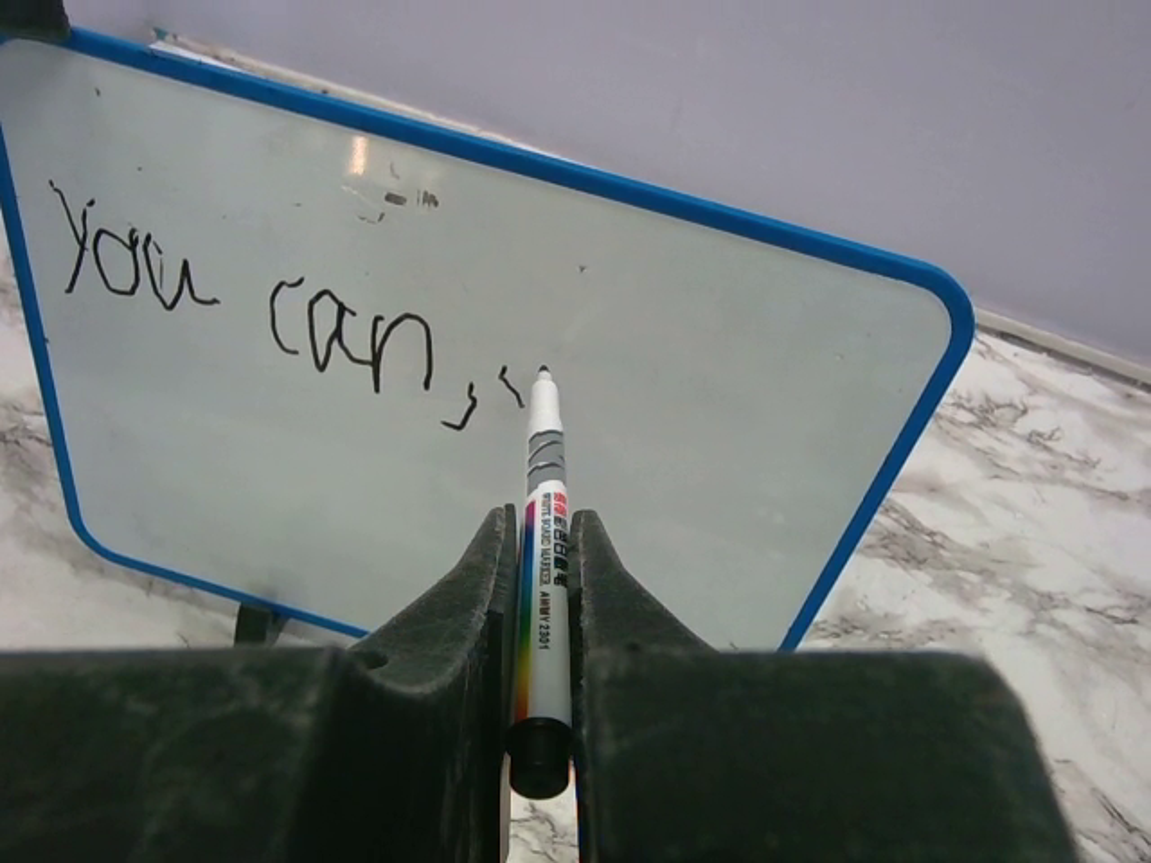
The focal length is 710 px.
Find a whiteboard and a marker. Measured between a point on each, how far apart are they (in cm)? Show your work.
Whiteboard: pixel (301, 297), depth ≈ 22.4 cm
Marker: pixel (542, 711), depth ≈ 9.6 cm
Offset across the image ≈ 11.7 cm
Depth offset = 22.4 − 9.6 = 12.8 cm
Total distance = √(offset across the image² + depth offset²) = √(11.7² + 12.8²) = 17.3 cm
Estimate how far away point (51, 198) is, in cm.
22.2
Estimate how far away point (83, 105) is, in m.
0.205
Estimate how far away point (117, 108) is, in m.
0.203
